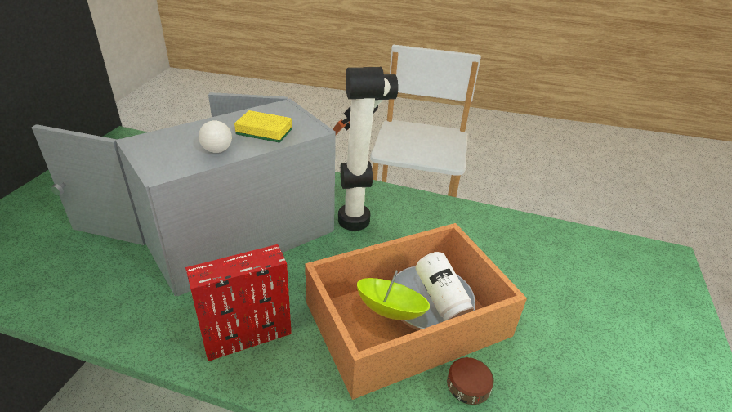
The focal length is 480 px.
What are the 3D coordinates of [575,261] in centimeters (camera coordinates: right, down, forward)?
(54.4, 14.3, 124.3)

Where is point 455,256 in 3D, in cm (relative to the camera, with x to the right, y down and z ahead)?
(21.6, 12.1, 115.8)

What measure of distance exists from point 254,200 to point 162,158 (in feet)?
0.68

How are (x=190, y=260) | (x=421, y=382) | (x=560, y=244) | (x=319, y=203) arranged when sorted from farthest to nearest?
(x=560, y=244)
(x=319, y=203)
(x=190, y=260)
(x=421, y=382)

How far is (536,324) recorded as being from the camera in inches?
41.92

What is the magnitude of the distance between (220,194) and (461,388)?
616 millimetres

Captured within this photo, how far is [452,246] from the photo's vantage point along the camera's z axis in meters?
1.16

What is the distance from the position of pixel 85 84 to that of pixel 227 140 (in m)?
0.84

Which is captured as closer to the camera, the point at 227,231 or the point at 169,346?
the point at 169,346

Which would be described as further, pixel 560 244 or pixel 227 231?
pixel 560 244

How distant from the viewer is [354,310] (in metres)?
1.07

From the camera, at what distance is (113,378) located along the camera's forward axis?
5.710 ft

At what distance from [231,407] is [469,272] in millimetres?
583

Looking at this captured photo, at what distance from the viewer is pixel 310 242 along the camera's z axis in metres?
1.25

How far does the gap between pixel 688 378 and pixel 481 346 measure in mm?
419

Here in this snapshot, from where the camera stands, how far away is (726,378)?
978 millimetres

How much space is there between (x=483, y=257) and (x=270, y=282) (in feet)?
1.53

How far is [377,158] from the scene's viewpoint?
2194 mm

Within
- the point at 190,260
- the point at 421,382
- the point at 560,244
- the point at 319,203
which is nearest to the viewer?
the point at 421,382

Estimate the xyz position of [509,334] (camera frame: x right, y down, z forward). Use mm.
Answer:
(307, 275, 1024)

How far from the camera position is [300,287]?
1120 mm

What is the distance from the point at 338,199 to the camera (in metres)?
1.41

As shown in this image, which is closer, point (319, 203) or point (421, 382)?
point (421, 382)
